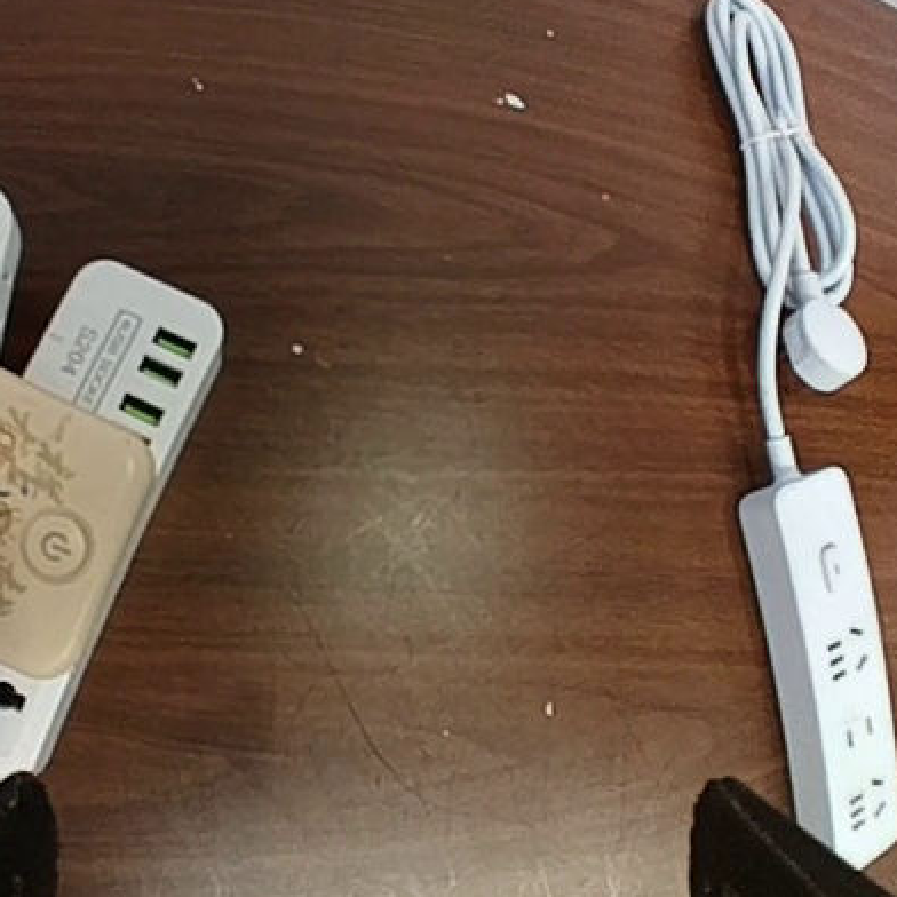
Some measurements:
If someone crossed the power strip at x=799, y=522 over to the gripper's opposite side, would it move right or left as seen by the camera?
left
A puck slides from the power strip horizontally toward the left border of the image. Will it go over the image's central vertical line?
yes
